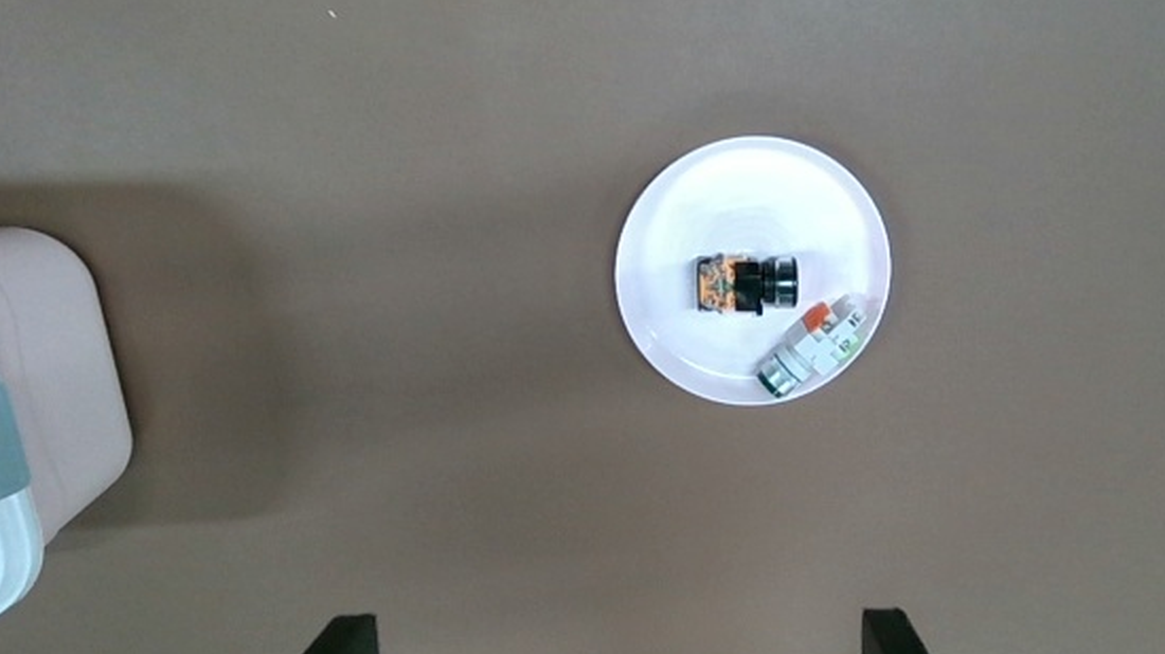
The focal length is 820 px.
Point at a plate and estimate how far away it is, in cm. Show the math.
Pixel: (765, 197)
Edge pixels: (656, 368), (851, 173)
Size in pixels = sqrt((851 - 656)^2 + (368 - 173)^2) = 276 px
True size ≈ 18.6 cm
Distance = focal length * true size / size in pixels = 820 * 18.6 / 276 = 55.3 cm
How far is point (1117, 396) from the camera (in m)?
0.59
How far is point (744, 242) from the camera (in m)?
0.56
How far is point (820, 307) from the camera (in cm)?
56.2
